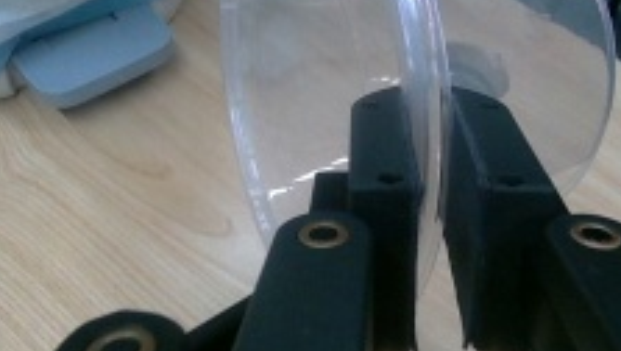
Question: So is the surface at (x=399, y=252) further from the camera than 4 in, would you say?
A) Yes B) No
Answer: B

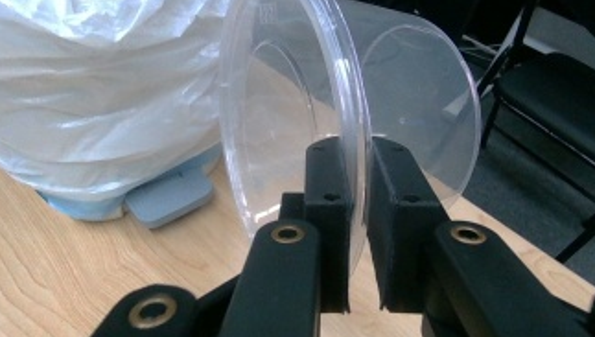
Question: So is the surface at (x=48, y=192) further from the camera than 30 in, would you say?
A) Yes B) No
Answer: B

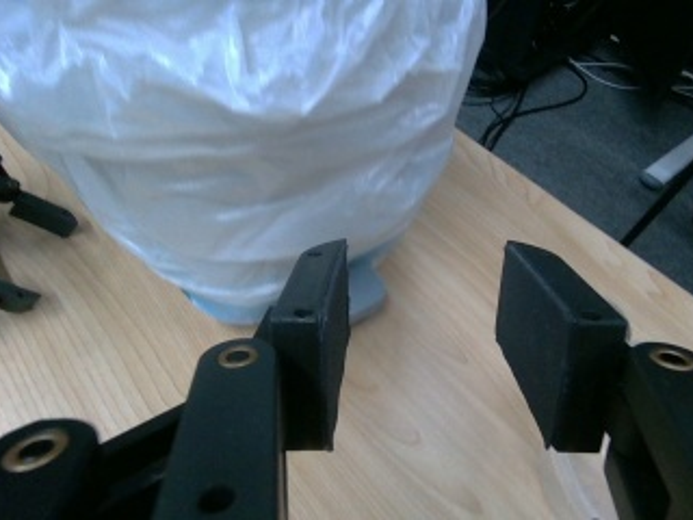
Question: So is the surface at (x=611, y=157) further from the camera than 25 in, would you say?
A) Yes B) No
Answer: A

